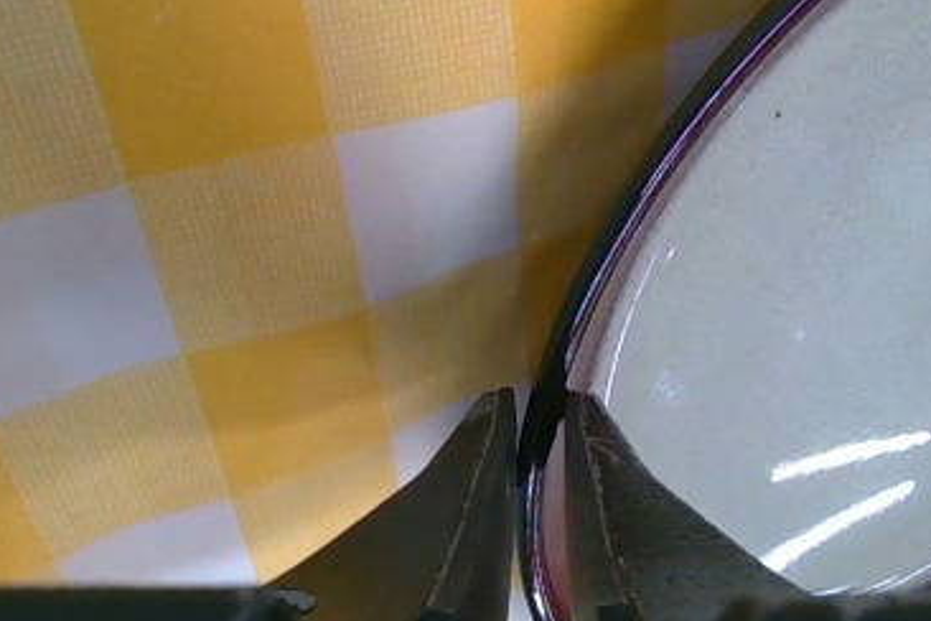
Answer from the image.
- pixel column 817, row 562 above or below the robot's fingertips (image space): Below
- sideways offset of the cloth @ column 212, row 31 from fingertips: Left 0.036 m
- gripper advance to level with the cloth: 0.013 m
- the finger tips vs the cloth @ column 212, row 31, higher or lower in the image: Lower
